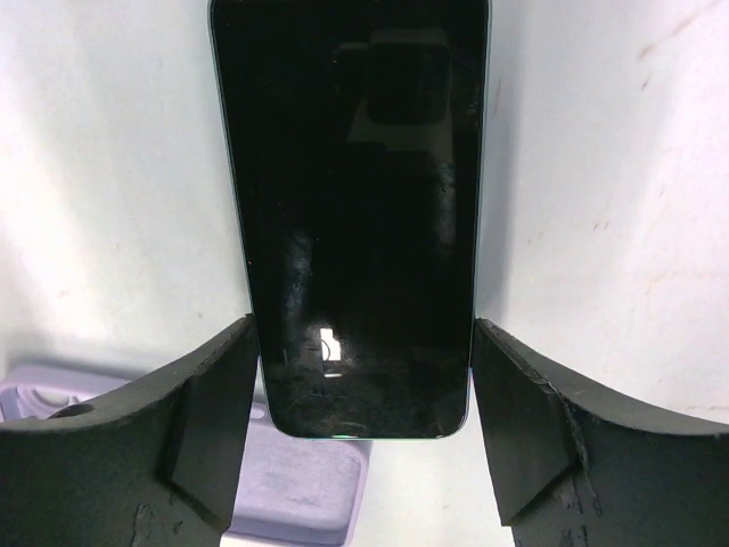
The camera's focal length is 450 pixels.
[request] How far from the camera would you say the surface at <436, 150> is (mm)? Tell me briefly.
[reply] Measured from the camera, the surface at <436, 150> is 119mm away.
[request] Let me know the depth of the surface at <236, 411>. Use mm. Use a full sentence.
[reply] Relative to the camera, the surface at <236, 411> sits at a depth of 119mm.
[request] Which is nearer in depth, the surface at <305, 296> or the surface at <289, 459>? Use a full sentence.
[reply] In this photo, of the surface at <305, 296> and the surface at <289, 459>, the one closer to the camera is the surface at <305, 296>.
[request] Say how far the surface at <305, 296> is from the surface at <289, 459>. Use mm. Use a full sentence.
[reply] The distance separating the surface at <305, 296> and the surface at <289, 459> is roughly 91mm.
